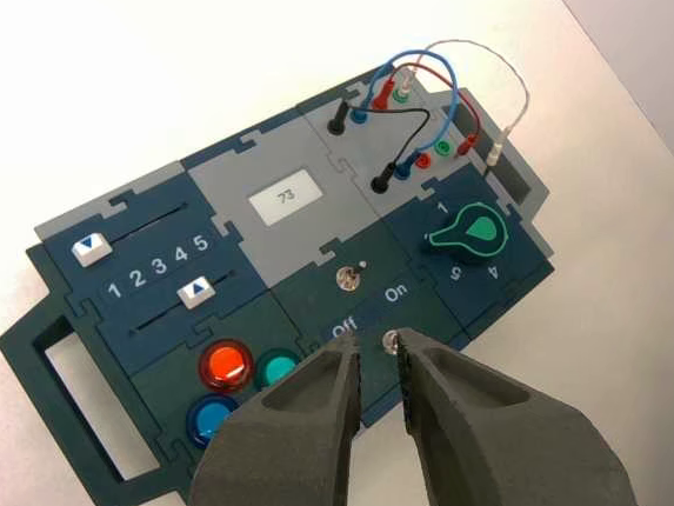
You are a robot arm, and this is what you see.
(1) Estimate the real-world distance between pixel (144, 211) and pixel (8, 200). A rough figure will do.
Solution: around 0.14 m
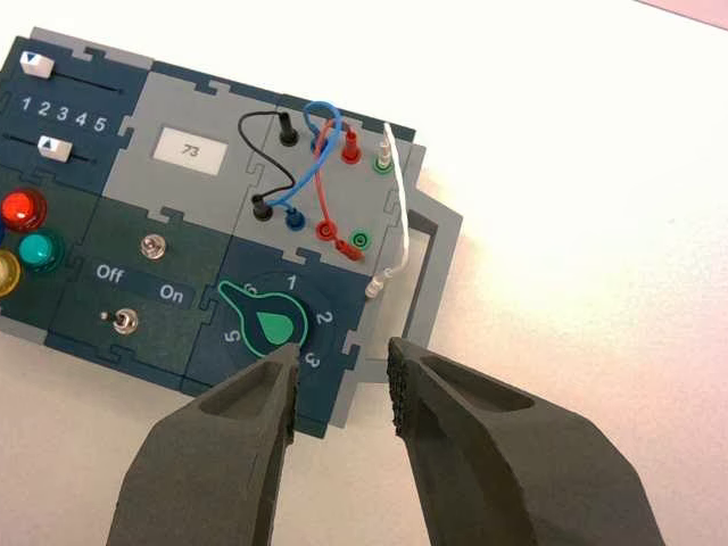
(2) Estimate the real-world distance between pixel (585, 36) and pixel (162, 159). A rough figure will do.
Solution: around 0.38 m
